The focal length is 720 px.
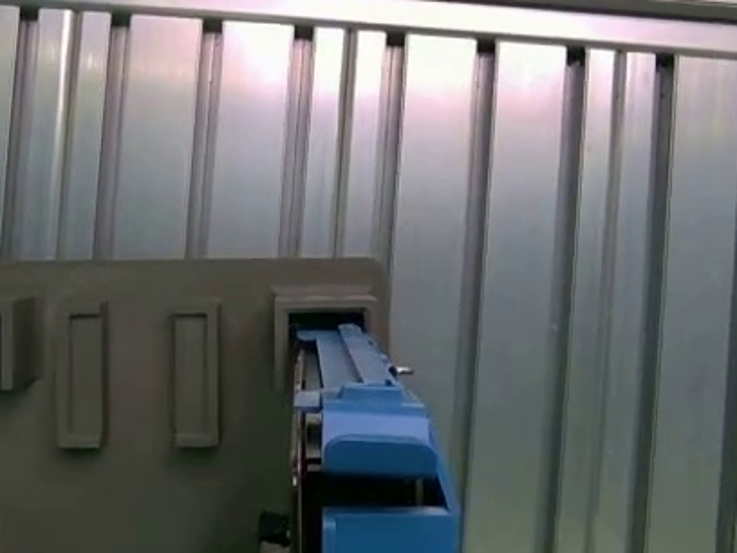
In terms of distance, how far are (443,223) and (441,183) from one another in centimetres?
1.7

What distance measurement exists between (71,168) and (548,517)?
10.03 inches

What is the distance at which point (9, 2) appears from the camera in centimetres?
28.8

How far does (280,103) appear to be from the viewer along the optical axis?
0.302 meters

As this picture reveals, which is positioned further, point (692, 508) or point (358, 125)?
point (692, 508)

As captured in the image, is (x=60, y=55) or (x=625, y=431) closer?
(x=60, y=55)

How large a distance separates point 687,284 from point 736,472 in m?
0.085

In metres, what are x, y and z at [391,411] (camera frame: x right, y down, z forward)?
(0.003, 0.022, 0.121)

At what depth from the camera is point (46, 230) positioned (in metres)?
0.293

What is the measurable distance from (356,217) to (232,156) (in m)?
0.060

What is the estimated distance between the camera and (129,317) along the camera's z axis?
29.0cm

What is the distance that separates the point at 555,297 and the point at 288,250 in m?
0.118

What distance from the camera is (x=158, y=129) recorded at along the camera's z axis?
29.7 centimetres

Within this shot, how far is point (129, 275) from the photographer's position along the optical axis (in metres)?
0.290

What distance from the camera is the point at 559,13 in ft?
1.020

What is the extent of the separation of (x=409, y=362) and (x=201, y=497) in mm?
104

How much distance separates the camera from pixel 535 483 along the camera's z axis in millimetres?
321

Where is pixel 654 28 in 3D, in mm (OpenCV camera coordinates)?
(125, -109, 316)

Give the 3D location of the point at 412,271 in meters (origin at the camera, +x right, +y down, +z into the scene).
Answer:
(0.018, -0.002, 0.311)

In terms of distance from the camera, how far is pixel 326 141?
0.305 meters

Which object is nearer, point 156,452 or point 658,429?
point 156,452
